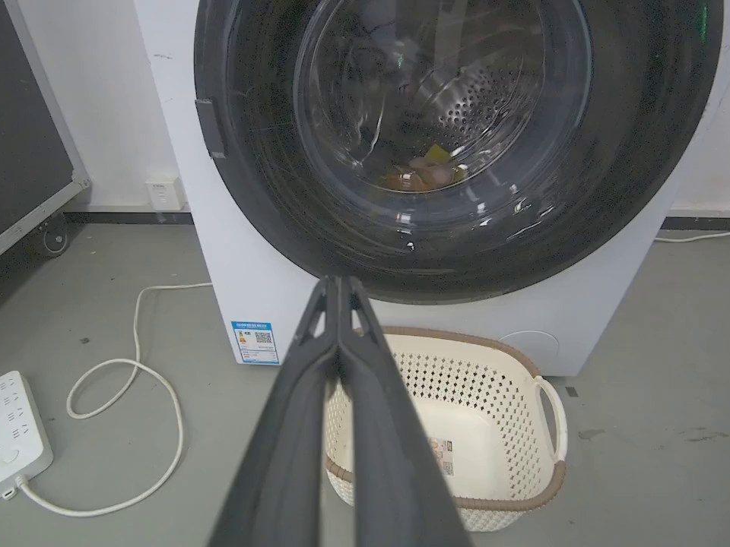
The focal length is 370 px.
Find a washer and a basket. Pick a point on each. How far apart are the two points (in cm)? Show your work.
Washer: at (449, 139), depth ≈ 45.6 cm
Basket: at (472, 381), depth ≈ 60.7 cm
Difference in the image plane ≈ 35.3 cm
Depth difference = 60.7 - 45.6 = 15.1 cm
Total distance = √(difference in the image plane² + depth difference²) = √(35.3² + 15.1²) = 38.4 cm
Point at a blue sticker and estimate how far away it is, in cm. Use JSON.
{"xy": [252, 333], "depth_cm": 64.2}
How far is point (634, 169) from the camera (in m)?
0.379
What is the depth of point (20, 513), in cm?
53.2
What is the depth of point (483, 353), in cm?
57.1
